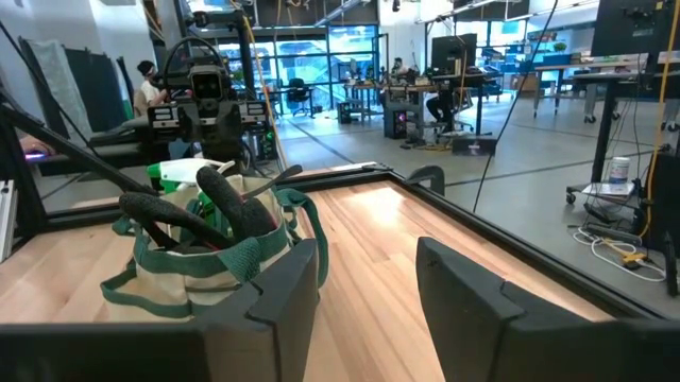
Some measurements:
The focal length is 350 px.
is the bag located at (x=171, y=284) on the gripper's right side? no
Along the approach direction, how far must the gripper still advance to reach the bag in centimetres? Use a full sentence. Only counting the approach direction, the bag is forward of the fingertip plane by 9.4 cm.
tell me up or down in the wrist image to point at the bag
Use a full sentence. For the fingers to point right at the bag, the wrist-cam view says move down.
